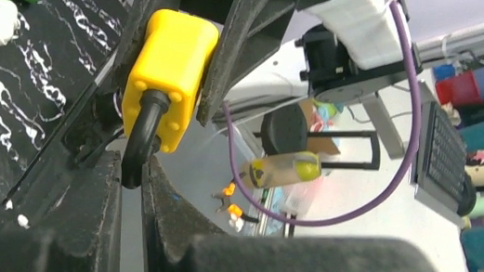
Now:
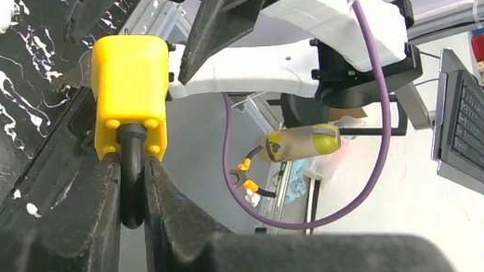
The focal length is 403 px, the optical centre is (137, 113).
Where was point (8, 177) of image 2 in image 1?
[1, 187]
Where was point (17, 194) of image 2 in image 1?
[9, 205]
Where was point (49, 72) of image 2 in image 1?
[46, 87]
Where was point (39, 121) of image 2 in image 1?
[34, 133]
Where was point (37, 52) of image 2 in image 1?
[35, 66]
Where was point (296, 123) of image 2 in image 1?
[276, 153]
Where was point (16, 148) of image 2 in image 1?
[10, 158]
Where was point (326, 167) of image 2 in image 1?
[302, 202]
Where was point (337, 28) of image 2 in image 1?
moved
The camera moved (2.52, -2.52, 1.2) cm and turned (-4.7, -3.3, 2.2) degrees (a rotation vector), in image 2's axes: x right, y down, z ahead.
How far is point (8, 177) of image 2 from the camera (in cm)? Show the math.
Same point in image 1: (1, 187)
Lens distortion: small
Without the rotation = (1, 187) rotated by (4.7, 3.3, -2.2) degrees = (30, 157)
Shift in x = 30 - 8 = 22 px
Pixels from centre = 30 - 137 = -107 px
Depth = (focal length * move right - pixels from centre * move ahead) / shift = (403 * 2.52 - (-107) * 1.2) / 22 = (1015.56 - (-128.4)) / 22 = 1143.96 / 22 = 52.0 cm
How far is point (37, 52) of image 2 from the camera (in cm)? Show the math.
Same point in image 1: (35, 66)
Lens distortion: small
Without the rotation = (35, 66) rotated by (4.7, 3.3, -2.2) degrees = (56, 36)
Shift in x = 56 - 37 = 19 px
Pixels from centre = 56 - 137 = -81 px
Depth = (focal length * move right - pixels from centre * move ahead) / shift = (403 * 2.52 - (-81) * 1.2) / 19 = (1015.56 - (-97.2)) / 19 = 1112.76 / 19 = 58.6 cm
